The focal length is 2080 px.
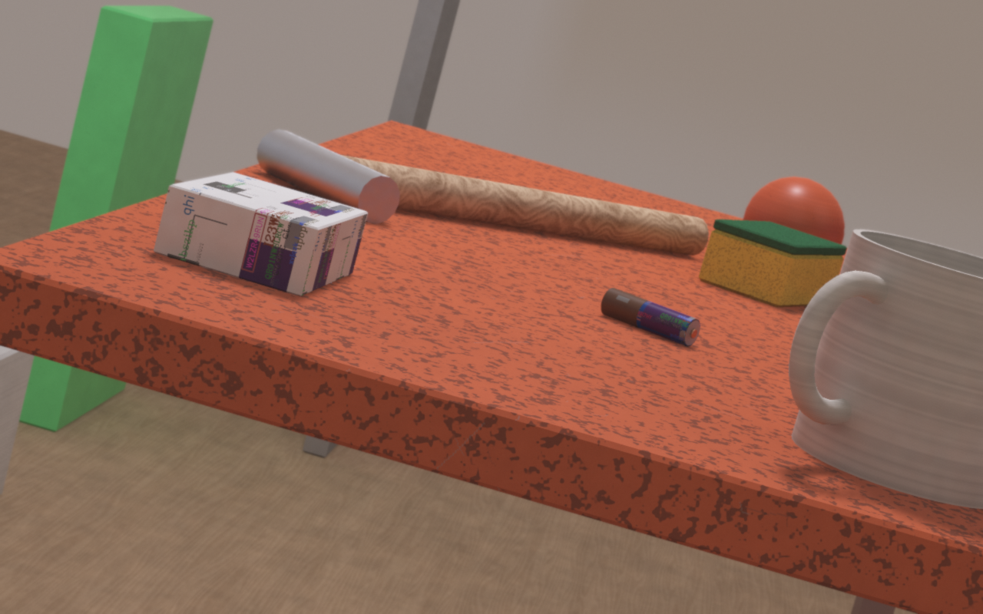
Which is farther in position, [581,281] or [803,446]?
[581,281]

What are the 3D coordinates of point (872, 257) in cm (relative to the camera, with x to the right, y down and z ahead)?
(15.0, -1.9, 81.6)

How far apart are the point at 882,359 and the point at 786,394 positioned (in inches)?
5.70

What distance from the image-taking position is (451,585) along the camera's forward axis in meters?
2.84

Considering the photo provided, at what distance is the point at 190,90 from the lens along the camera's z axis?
10.709 ft

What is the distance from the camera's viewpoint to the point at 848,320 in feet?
2.70

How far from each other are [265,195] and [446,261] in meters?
0.17

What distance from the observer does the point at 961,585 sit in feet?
2.46

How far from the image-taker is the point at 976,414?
0.80 meters

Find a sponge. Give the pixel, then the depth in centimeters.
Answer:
(769, 262), 122.1 centimeters

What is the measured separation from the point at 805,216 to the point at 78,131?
1.84 metres

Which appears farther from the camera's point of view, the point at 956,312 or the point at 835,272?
the point at 835,272

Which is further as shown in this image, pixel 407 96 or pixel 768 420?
pixel 407 96

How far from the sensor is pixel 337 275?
92.6cm

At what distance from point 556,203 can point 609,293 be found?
24.0 centimetres

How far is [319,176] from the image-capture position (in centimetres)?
114.6

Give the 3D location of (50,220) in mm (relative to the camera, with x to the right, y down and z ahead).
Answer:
(-985, -193, 4646)

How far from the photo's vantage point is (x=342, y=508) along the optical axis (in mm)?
3065

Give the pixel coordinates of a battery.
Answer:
[650,317]
